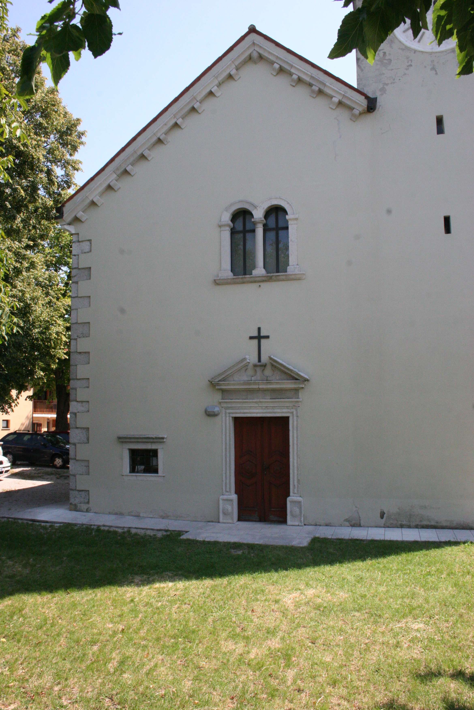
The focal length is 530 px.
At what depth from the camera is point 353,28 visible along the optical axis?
2912 millimetres

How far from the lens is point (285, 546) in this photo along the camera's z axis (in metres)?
9.10

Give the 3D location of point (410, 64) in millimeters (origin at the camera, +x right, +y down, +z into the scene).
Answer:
(3532, -5917, 10805)

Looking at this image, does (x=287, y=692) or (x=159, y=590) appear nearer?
(x=287, y=692)

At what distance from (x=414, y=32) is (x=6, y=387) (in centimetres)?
1910

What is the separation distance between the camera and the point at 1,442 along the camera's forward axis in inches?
928

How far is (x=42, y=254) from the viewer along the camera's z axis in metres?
21.6

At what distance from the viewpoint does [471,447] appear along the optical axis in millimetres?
9914

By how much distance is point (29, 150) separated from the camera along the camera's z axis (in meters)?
16.5

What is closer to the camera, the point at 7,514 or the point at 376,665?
the point at 376,665

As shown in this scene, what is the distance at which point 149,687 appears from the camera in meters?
4.52

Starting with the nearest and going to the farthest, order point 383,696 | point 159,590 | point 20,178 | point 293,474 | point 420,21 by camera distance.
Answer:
1. point 420,21
2. point 383,696
3. point 159,590
4. point 293,474
5. point 20,178

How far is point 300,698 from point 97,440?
28.5 ft

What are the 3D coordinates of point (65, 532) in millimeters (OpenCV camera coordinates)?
(-3364, 3486, 10438)

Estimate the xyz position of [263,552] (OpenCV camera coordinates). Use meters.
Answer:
(0.43, 3.25, 8.72)

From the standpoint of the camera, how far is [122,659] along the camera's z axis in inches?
199

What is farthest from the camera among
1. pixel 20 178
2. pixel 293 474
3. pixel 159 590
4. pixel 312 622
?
pixel 20 178

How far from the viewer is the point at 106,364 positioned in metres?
12.2

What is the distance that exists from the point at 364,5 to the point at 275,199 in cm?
844

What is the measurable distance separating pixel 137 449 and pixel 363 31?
10.2 metres

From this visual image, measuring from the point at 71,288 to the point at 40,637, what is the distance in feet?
28.1

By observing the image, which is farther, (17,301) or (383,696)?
(17,301)

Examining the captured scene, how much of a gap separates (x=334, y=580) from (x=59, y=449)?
58.6 ft
